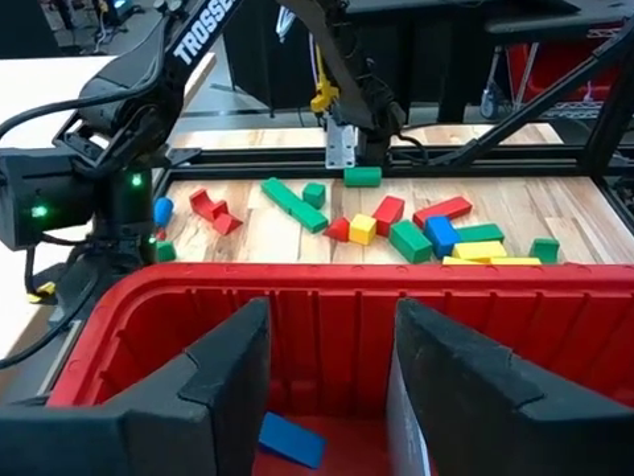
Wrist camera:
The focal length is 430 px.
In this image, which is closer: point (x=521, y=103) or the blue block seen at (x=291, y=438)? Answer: The blue block seen at (x=291, y=438)
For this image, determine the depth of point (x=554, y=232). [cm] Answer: 63.0cm
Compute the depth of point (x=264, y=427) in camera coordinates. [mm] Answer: 405mm
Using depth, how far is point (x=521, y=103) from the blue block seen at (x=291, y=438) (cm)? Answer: 215.4cm
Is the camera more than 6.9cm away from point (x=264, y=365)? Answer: Yes
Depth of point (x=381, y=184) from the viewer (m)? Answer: 0.730m
